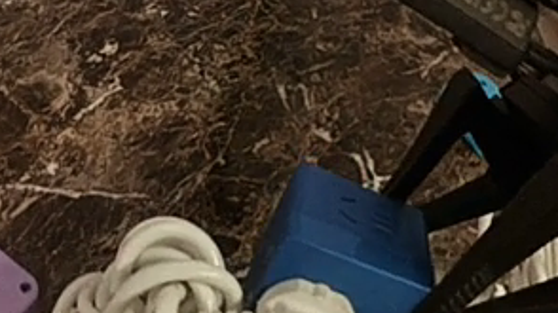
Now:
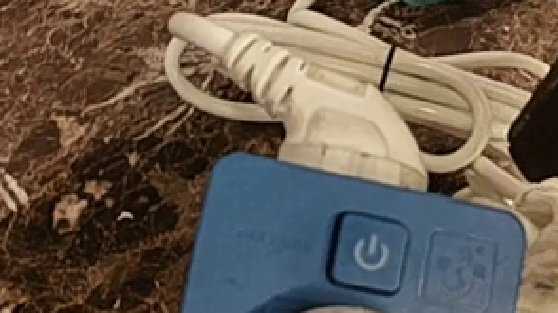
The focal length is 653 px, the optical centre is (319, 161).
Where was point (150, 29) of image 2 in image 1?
hidden
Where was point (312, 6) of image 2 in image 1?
hidden
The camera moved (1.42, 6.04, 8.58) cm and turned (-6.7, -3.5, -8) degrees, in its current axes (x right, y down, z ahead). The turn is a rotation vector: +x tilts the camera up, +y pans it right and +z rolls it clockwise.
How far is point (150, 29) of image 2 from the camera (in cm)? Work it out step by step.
Same point in image 1: hidden, so can't triangulate
Estimated depth ≈ 28.8 cm
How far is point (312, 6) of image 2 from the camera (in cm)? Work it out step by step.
Same point in image 1: hidden, so can't triangulate
Estimated depth ≈ 32.1 cm
